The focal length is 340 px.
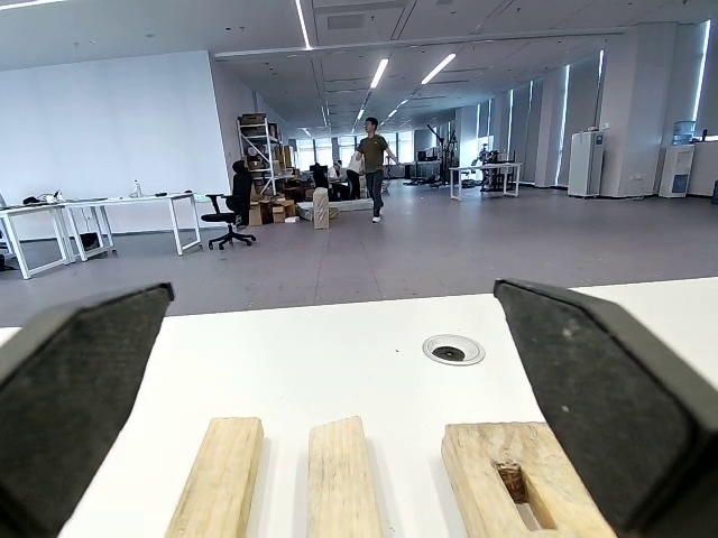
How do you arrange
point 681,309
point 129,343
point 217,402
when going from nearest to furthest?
point 129,343
point 217,402
point 681,309

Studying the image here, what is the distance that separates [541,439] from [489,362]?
0.446 ft

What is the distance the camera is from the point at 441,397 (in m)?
0.287

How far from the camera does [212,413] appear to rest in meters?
0.283

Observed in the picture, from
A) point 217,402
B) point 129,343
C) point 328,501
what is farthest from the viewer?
point 217,402

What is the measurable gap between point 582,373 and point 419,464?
18.9cm

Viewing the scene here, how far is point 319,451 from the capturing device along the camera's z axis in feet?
0.701

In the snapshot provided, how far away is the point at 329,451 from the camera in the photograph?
0.213 metres

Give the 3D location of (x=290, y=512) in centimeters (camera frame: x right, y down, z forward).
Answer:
(-3.8, 12.9, 19.2)

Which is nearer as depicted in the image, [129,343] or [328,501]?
[129,343]

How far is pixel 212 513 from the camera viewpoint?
0.184 m

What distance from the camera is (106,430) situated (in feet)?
0.215

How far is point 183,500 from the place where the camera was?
7.62 inches

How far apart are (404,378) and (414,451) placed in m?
0.090

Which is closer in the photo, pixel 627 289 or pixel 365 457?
pixel 365 457

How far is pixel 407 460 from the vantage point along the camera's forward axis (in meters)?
0.224

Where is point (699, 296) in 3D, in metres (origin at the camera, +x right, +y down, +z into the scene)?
(0.465, 0.017, 0.459)

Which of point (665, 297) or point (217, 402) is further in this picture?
point (665, 297)

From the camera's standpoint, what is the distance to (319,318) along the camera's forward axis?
1.486 feet

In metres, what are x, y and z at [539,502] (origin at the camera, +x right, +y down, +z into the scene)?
(0.090, 0.109, 0.170)

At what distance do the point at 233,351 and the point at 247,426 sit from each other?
15.3cm

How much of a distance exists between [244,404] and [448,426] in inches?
6.80

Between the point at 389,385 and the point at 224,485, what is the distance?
0.508 ft
